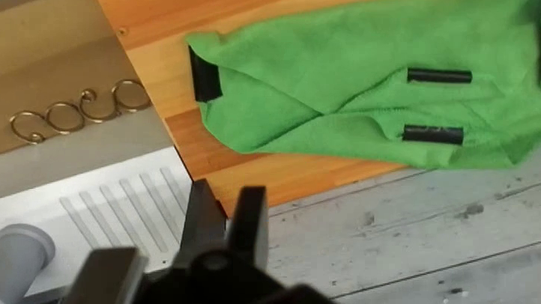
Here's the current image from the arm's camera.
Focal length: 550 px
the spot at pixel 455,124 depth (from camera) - 408 millimeters
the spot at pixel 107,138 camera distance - 527 millimeters
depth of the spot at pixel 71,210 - 500 millimeters
